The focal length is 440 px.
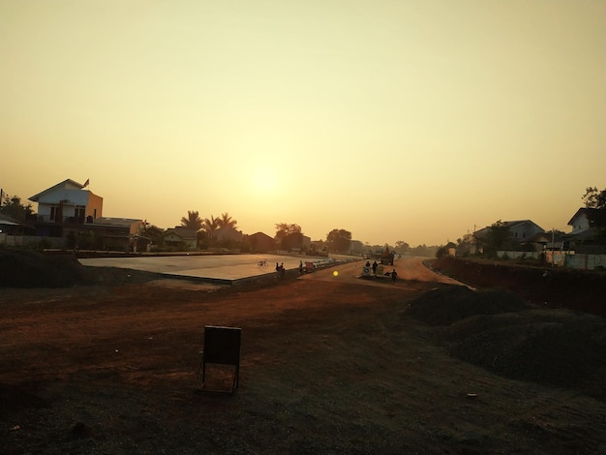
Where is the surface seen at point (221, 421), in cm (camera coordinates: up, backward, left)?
(-289, -654, 122)

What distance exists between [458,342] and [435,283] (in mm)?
28423

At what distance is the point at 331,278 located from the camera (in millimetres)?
41438

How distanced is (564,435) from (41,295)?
1927 centimetres

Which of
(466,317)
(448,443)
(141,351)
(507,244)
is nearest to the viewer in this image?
(448,443)

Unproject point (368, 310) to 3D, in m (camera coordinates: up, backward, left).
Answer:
(-3.98, -21.09, -3.14)

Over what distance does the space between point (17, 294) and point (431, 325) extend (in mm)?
17154

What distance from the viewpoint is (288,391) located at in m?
8.25

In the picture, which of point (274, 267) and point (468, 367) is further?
point (274, 267)

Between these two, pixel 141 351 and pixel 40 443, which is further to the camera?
pixel 141 351

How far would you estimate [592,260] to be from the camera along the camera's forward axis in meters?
33.3

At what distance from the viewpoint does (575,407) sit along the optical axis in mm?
8461

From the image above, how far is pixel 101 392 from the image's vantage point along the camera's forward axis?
7.25m

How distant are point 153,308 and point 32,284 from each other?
7.74 meters

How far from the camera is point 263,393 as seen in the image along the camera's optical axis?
26.2 ft

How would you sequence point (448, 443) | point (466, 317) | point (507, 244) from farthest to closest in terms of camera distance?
point (507, 244) → point (466, 317) → point (448, 443)

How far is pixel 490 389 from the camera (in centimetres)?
936

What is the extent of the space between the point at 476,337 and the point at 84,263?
27.4m

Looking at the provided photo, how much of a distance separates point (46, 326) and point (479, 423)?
11.3 meters

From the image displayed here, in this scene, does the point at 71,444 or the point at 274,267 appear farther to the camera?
the point at 274,267

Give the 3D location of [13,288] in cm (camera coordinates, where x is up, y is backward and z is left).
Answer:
(-280, -1997, 1321)

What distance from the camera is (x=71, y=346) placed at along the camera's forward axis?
10.2 metres

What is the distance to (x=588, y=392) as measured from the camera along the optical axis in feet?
30.7
